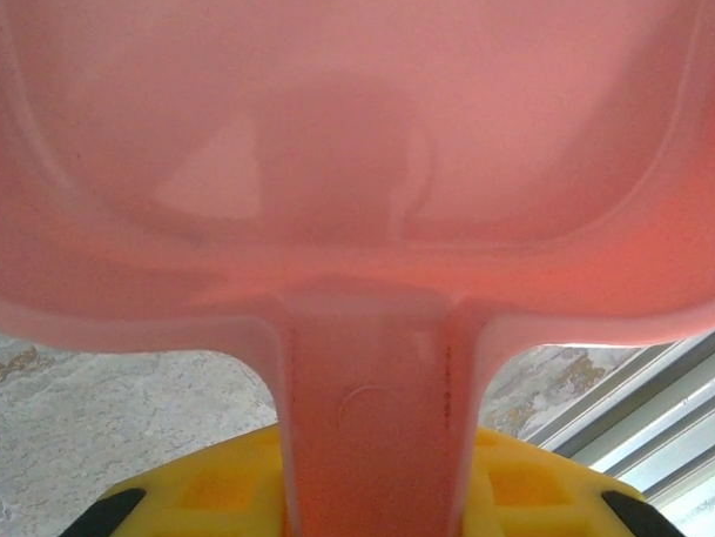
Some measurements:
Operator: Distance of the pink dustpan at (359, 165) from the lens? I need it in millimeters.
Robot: 82mm
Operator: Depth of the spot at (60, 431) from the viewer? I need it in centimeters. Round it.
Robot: 19cm
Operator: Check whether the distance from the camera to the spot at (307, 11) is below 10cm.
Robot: yes
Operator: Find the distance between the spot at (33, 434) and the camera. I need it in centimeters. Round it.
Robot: 19cm
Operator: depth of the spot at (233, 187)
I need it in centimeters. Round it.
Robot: 8cm
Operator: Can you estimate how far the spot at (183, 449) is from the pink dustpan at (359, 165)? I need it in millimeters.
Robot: 171mm
